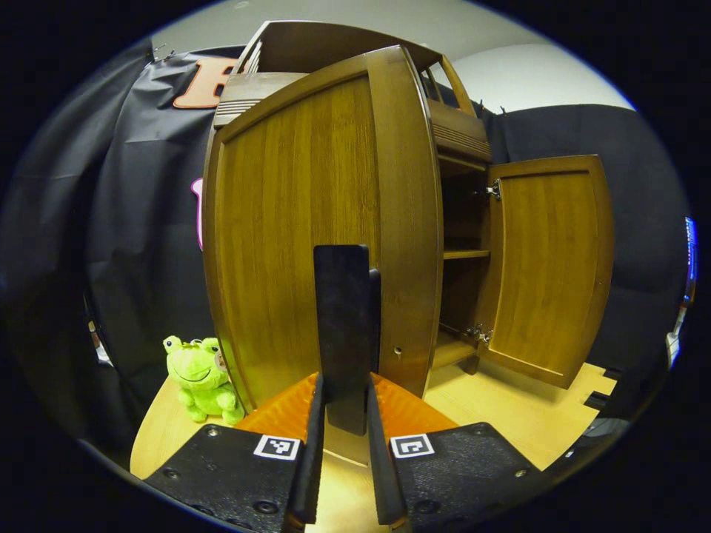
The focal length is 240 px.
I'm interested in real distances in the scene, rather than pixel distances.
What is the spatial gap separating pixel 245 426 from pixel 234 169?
264 millimetres

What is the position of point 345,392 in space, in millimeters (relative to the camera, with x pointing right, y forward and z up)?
(-5, 120, -84)

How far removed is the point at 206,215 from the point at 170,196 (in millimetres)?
449

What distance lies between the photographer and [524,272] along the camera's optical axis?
15.68 inches

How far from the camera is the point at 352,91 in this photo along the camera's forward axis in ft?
0.436

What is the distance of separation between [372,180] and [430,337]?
0.116 meters

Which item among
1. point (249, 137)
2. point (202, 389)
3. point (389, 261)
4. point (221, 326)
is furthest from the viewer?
point (202, 389)

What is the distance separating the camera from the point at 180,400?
328mm

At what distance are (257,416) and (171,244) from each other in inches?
26.53

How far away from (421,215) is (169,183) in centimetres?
71.1

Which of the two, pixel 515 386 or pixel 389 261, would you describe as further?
pixel 515 386

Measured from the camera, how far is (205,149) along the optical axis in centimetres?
53.8

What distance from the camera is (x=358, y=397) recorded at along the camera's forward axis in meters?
0.118

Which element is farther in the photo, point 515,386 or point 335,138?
point 515,386

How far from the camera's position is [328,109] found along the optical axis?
0.483ft

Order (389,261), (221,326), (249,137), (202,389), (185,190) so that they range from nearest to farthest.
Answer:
(389,261)
(249,137)
(221,326)
(202,389)
(185,190)

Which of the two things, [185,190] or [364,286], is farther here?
[185,190]

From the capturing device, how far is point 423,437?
0.202 ft

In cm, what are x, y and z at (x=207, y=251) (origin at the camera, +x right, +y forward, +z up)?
(-18.7, 25.8, 2.3)

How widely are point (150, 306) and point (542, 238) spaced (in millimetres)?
980

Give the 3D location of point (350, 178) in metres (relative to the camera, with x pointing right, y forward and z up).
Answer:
(-0.003, 0.148, 0.067)

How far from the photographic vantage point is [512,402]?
37.4 cm

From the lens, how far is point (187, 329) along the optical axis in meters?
0.577
